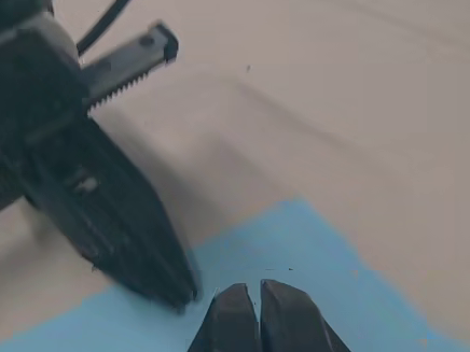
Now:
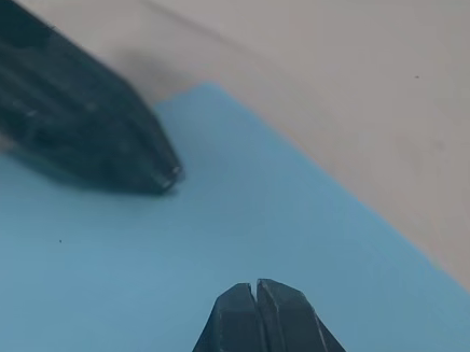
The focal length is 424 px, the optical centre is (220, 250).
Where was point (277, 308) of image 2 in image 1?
on the gripper
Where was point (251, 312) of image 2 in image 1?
on the gripper
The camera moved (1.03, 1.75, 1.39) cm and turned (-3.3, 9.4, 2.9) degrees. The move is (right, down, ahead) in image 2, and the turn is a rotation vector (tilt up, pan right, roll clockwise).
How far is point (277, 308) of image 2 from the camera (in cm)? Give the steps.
Same point in image 1: it moves with the camera, so can't triangulate
Estimated depth ≈ 7.5 cm
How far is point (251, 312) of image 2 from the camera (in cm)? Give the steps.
Same point in image 1: it moves with the camera, so can't triangulate
Estimated depth ≈ 7.5 cm
